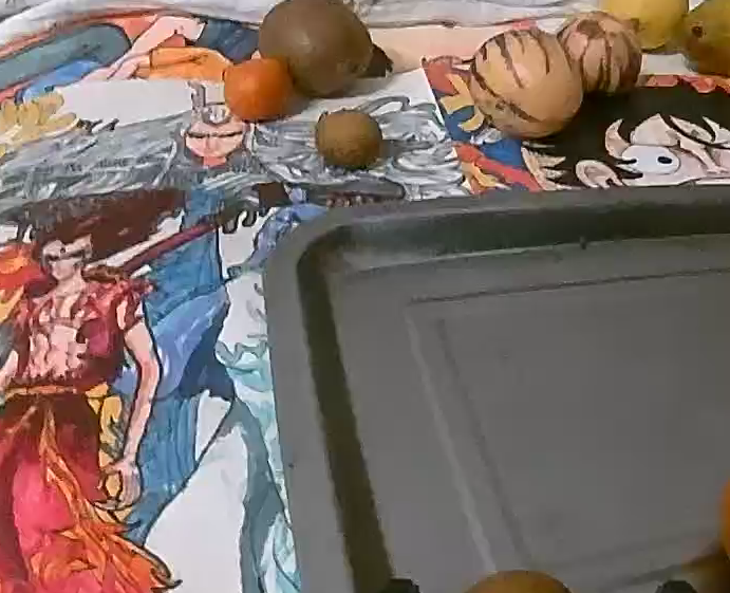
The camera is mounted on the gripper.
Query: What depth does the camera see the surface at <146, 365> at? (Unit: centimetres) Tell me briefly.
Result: The z-distance from the camera to the surface at <146, 365> is 24.3 cm.
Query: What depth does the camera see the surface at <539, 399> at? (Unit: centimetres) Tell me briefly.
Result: The z-distance from the camera to the surface at <539, 399> is 22.9 cm.
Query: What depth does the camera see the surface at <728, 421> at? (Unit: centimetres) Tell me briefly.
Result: The z-distance from the camera to the surface at <728, 421> is 22.0 cm.
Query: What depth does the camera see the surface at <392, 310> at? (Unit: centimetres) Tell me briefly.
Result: The z-distance from the camera to the surface at <392, 310> is 26.3 cm.
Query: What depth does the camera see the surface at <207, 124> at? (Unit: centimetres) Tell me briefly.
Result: The z-distance from the camera to the surface at <207, 124> is 38.1 cm.
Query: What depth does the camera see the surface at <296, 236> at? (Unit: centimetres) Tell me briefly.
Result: The z-distance from the camera to the surface at <296, 236> is 27.9 cm.
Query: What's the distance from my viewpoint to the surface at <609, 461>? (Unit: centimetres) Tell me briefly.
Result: The depth of the surface at <609, 461> is 21.0 cm.
